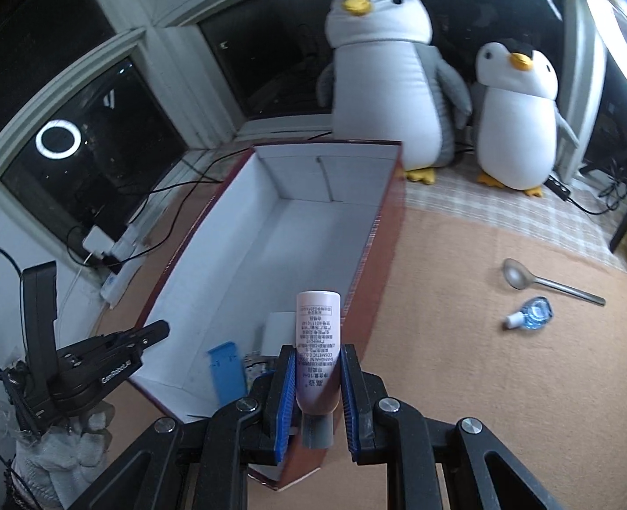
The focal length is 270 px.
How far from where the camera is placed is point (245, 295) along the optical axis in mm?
319

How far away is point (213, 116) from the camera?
21.13 inches

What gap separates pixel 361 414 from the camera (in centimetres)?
6.8

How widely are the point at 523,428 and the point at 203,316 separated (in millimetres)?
364

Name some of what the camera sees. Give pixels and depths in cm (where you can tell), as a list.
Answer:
- pink tube (318,330): 11.0 cm
- metal spoon (549,283): 21.5 cm
- small clear blue bottle (533,312)

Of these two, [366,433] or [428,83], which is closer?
[366,433]

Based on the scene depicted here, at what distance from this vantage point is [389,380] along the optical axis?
0.727 ft

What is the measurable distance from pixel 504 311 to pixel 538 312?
39mm

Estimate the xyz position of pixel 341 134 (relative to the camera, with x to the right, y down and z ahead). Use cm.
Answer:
(3.8, -17.2, 35.8)

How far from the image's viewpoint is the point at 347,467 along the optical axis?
7.22 inches

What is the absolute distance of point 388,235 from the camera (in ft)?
0.790

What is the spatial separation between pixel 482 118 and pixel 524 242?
0.534ft

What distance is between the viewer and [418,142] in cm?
30.6

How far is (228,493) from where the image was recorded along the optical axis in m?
0.038

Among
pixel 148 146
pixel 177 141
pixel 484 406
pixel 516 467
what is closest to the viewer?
pixel 516 467

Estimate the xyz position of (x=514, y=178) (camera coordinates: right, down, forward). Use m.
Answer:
(0.263, -0.110, 0.278)

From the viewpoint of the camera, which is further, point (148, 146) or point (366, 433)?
point (148, 146)

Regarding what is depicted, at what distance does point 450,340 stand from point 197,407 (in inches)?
10.08
